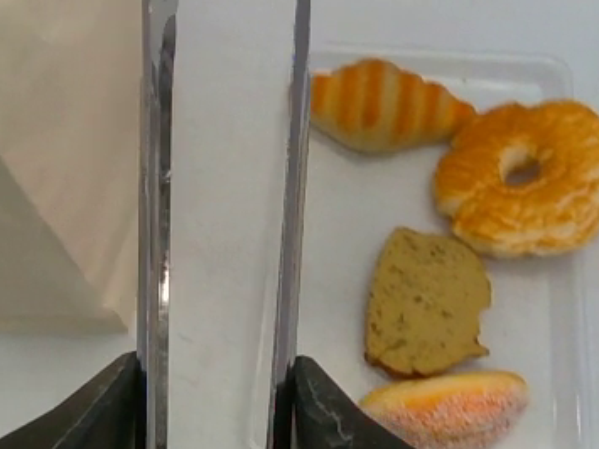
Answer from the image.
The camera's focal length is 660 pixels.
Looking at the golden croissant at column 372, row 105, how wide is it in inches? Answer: Around 2.8 inches.
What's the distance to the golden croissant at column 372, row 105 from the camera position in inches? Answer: Around 20.8 inches.
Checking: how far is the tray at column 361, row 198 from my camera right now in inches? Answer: Around 22.0 inches.
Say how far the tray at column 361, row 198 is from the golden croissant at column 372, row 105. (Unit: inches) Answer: Around 3.0 inches.
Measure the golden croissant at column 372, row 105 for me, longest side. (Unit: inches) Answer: Around 4.9 inches.
